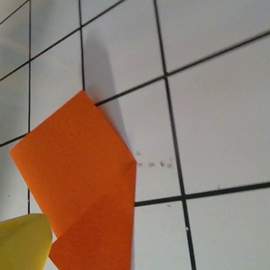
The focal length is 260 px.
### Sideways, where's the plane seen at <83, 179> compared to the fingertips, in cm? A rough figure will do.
8cm left, roughly.

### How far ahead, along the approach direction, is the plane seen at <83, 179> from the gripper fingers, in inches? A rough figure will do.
5in along the approach axis.

